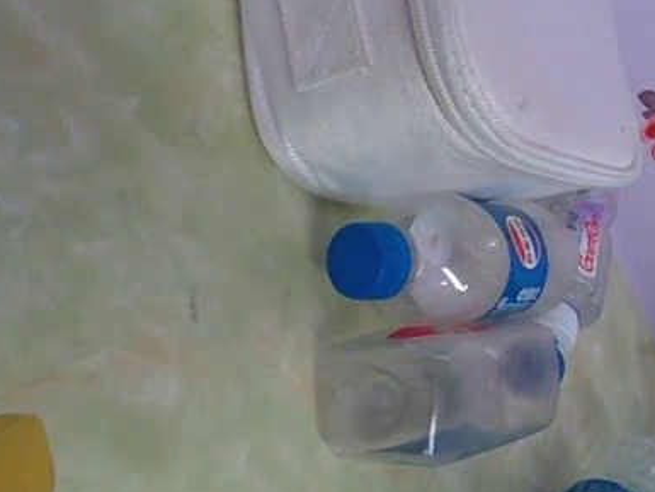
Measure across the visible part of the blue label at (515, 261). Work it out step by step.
True size ≈ 4.9 cm
Edge pixels: (514, 209), (517, 313)
Size in the image = √((517 - 514)² + (313 - 209)²) = 104 px
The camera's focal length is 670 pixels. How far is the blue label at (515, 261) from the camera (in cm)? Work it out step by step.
Depth = focal length × true size / size in the image = 670 × 4.9 / 104 = 31.6 cm
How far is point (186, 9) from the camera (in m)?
0.241
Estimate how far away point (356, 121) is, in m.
0.241
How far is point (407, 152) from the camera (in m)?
0.241
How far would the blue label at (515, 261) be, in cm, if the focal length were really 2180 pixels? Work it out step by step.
Depth = focal length × true size / size in the image = 2180 × 4.9 / 104 = 102.7 cm
